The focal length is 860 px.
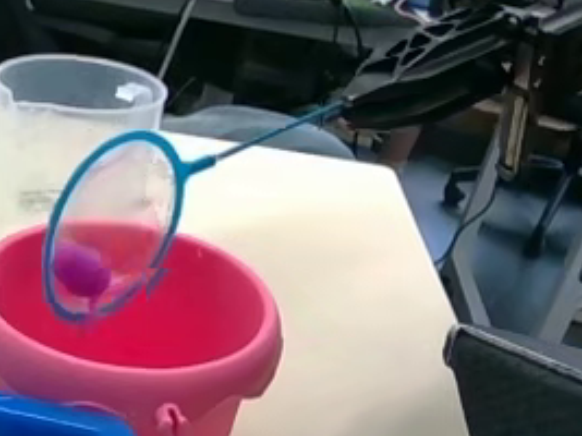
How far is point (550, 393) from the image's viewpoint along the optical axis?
0.274 feet

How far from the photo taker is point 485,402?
97mm

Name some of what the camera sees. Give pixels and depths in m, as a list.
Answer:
- pink fish (83, 271): 0.335 m

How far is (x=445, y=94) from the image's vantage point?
35.8 cm

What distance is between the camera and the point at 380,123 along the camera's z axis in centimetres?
36.6

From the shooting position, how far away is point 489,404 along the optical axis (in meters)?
0.10

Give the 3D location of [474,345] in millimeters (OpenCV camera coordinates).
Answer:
(20, 15, 100)

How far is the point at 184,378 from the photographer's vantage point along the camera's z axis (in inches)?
10.90

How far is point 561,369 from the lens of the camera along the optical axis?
3.29 inches

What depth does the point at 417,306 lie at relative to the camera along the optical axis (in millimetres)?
540

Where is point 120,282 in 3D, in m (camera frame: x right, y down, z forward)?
(-0.069, 0.026, 0.342)
